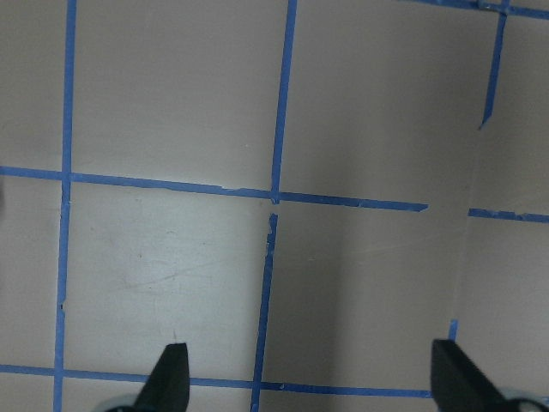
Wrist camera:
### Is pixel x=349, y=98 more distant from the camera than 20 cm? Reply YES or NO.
YES

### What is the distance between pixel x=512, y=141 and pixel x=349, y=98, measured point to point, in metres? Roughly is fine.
0.20 m

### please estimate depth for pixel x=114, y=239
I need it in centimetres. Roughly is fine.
47 cm

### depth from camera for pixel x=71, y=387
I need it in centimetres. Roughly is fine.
48 cm

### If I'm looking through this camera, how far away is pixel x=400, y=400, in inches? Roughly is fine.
20 in

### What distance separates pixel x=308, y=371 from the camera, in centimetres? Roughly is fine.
50 cm

